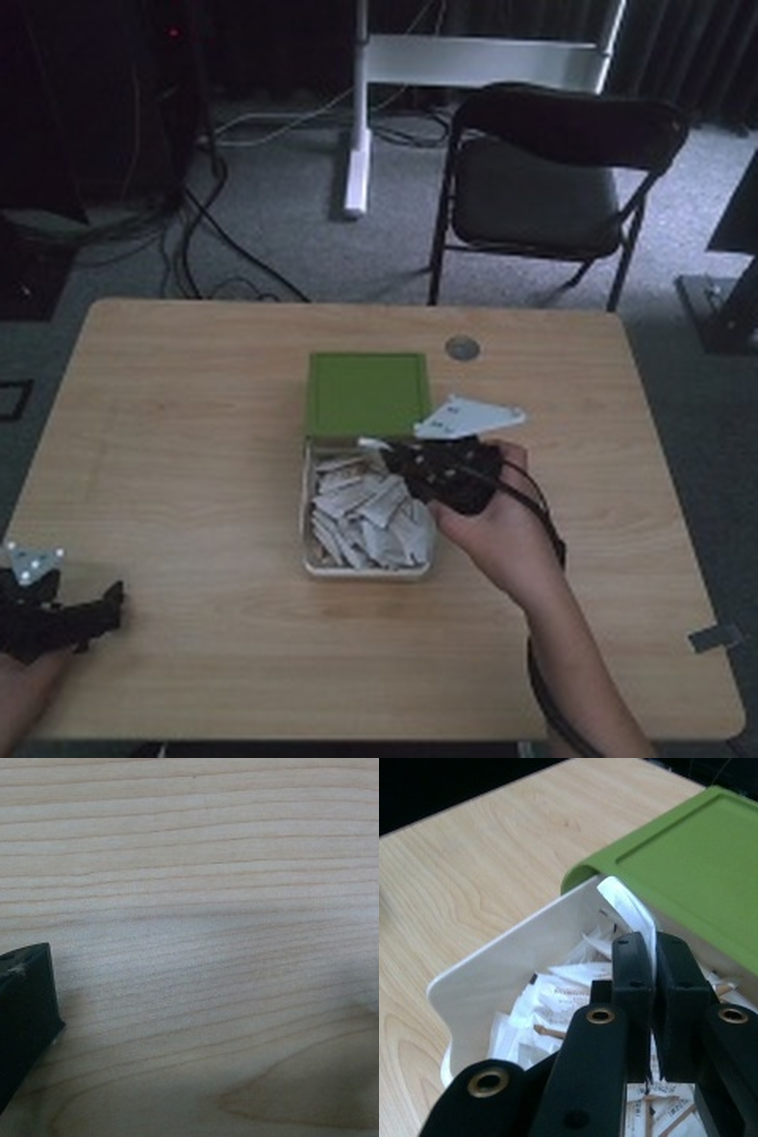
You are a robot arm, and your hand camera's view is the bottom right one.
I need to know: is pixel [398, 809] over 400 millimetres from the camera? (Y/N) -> Y
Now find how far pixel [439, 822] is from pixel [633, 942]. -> around 437 millimetres
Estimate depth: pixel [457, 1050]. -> around 203 millimetres
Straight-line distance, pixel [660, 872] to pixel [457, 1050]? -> around 151 millimetres
